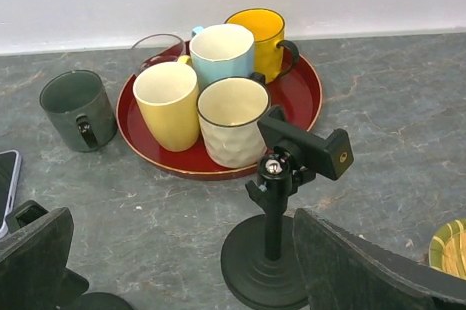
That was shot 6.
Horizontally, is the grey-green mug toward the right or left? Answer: left
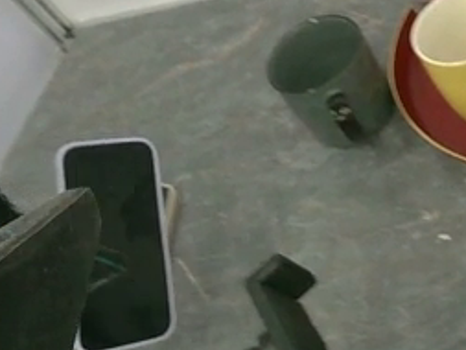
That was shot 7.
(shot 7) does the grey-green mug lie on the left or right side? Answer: right
